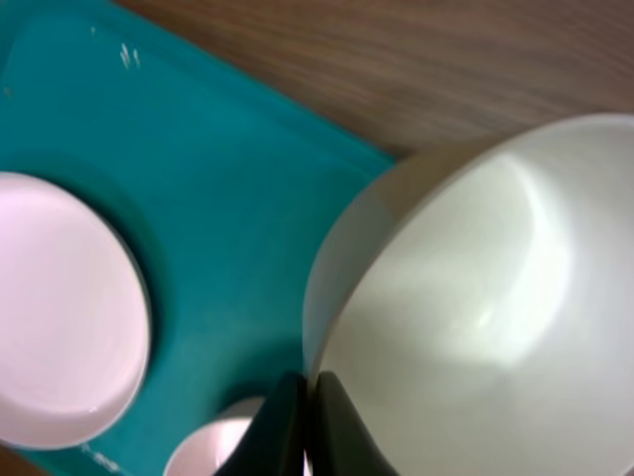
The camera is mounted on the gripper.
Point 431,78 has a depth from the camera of 24cm.
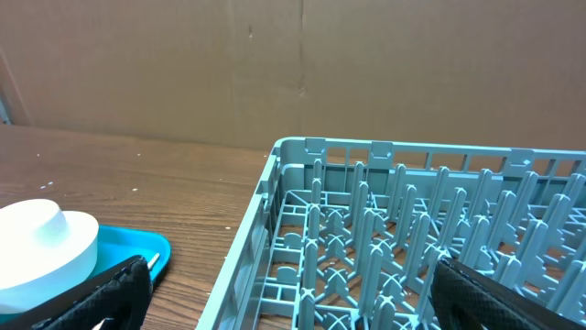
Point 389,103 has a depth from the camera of 56cm.
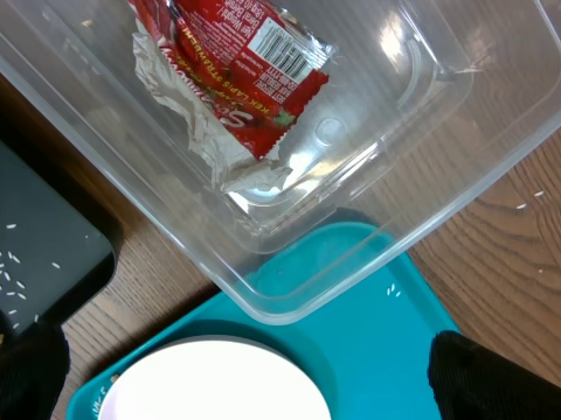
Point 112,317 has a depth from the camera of 28cm.
